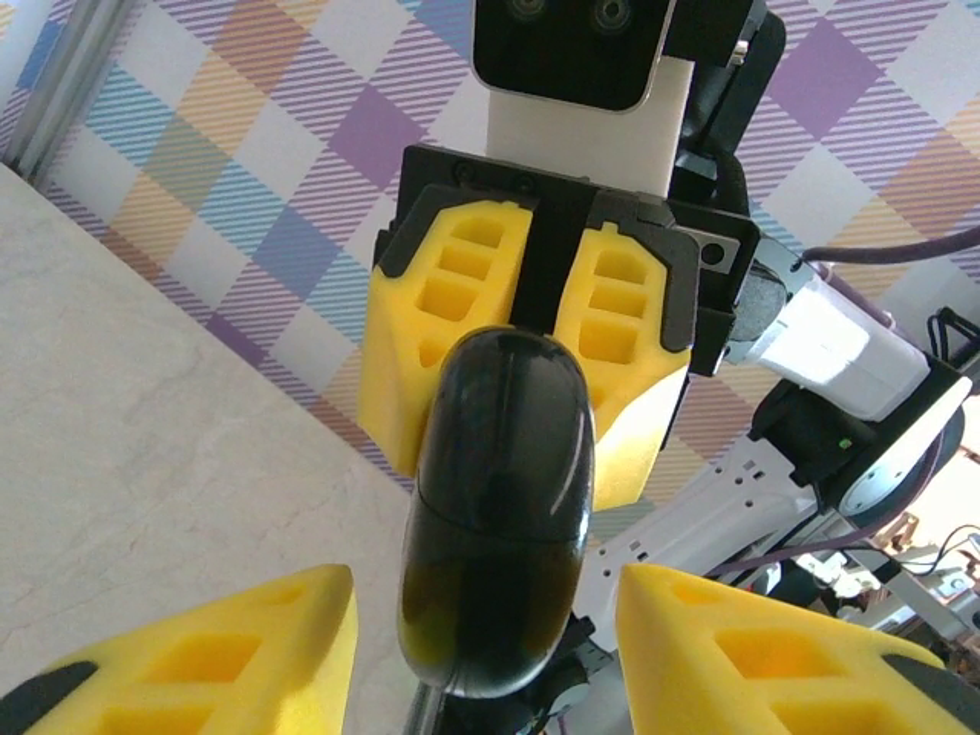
### how wide would u say the black case near (498, 490) is
(Unit: centimetres) Digits only.
1.9

### Looking at this photo, what's the depth of the black case near (498, 490)? (Unit: centimetres) Digits only.
6.2

